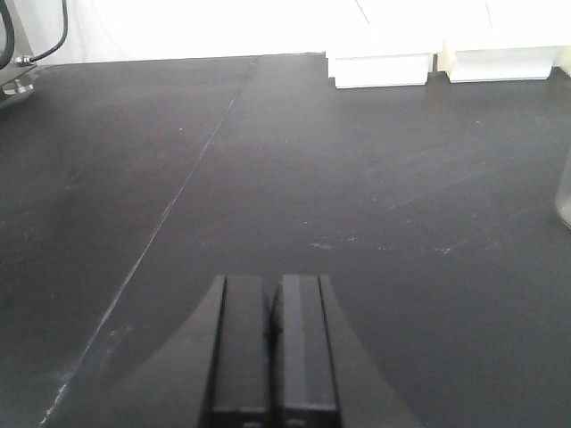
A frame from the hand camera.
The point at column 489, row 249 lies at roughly 0.321 m from the camera.
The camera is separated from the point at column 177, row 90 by 0.723 m.
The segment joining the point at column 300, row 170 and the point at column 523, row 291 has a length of 0.230 m.
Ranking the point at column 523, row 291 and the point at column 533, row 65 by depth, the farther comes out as the point at column 533, row 65.
